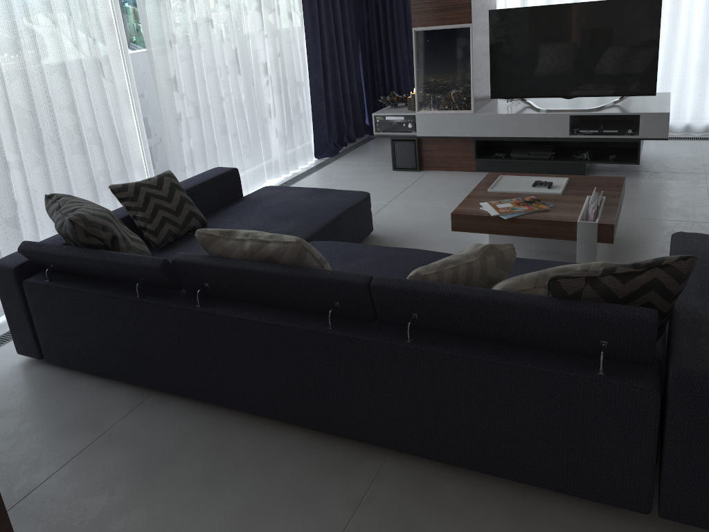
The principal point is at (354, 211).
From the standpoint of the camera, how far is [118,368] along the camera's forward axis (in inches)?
100

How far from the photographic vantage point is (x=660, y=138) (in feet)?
14.4

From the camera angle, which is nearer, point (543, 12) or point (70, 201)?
point (70, 201)

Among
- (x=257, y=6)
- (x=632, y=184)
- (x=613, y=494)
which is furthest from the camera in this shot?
(x=257, y=6)

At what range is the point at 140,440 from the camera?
7.35 ft

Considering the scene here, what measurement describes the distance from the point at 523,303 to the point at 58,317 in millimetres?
1969

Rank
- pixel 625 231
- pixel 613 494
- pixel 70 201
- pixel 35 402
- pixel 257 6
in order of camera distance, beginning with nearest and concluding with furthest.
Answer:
pixel 613 494, pixel 35 402, pixel 70 201, pixel 625 231, pixel 257 6

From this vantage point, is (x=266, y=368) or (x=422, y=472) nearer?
(x=422, y=472)

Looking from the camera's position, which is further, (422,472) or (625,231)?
(625,231)

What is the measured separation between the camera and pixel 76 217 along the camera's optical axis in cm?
244

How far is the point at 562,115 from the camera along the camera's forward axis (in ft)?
15.3

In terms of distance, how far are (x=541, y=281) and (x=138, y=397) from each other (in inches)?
66.1

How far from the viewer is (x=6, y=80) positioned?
328cm

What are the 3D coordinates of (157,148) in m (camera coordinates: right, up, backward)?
(-1.44, 0.46, -4.46)

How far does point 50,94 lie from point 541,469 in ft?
10.3

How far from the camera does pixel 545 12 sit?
4657 mm

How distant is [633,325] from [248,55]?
4441mm

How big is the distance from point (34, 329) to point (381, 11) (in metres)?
4.90

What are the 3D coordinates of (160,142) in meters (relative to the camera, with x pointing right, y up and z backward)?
(-1.42, 0.51, -4.49)

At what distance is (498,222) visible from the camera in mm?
3135

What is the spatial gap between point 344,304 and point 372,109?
203 inches

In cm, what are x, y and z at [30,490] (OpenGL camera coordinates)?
(-108, -93, -204)

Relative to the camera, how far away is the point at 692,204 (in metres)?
3.99
